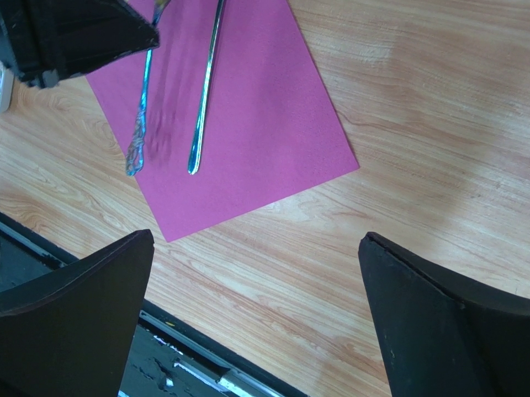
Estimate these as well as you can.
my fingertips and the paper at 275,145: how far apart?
~0.138m
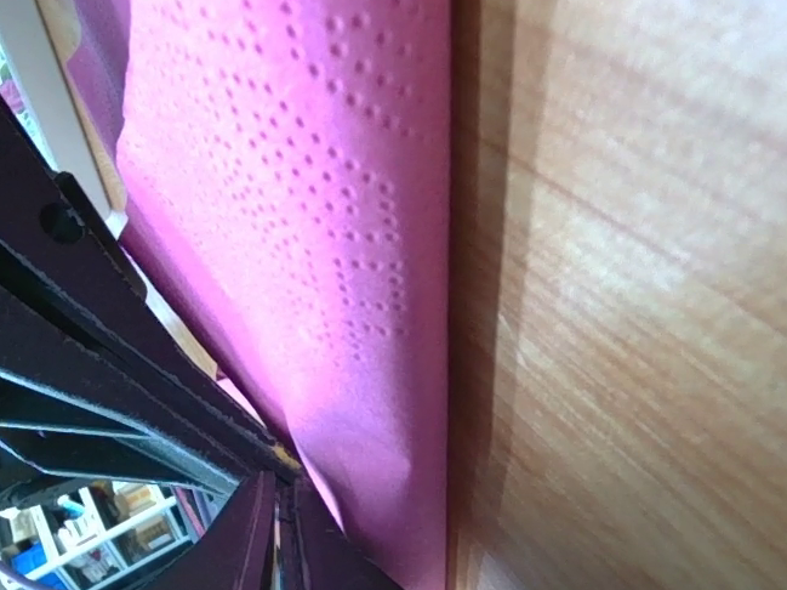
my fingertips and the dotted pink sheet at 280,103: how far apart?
~0.088m
